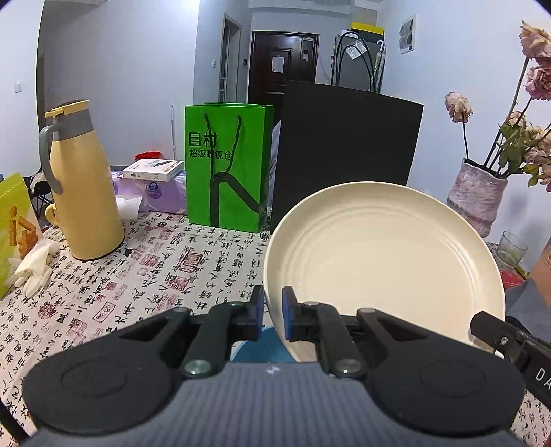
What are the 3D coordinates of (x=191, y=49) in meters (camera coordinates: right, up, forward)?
(-0.878, 1.915, 2.153)

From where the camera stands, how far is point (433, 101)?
128.3 centimetres

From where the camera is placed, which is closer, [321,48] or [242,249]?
[242,249]

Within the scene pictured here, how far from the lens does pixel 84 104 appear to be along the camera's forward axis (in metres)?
0.340

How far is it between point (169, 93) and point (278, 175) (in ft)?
8.681

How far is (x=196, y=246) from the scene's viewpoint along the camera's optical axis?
1.708 feet

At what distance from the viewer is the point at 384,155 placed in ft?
1.394

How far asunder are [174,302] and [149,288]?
0.061 m

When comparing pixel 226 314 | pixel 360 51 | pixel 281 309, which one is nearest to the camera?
pixel 226 314

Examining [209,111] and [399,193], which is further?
[209,111]

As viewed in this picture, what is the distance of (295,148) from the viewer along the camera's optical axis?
0.476 meters

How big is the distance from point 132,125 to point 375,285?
3323 millimetres

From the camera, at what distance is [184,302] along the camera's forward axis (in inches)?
15.49

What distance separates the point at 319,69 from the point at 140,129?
3.267 m

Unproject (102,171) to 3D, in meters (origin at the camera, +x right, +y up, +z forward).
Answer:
(-0.336, 0.113, 0.414)

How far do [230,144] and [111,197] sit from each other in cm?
27.6

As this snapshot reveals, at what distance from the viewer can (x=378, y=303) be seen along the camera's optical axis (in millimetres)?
182

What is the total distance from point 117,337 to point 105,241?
495mm

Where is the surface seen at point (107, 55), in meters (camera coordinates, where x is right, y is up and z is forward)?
(-2.098, 2.181, 2.162)

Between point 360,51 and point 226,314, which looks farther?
point 360,51

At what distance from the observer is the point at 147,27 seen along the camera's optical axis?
1.992 m

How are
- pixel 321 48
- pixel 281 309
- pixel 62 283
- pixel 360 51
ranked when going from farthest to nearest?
pixel 321 48
pixel 360 51
pixel 62 283
pixel 281 309

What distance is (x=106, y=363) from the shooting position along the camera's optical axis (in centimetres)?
5.0
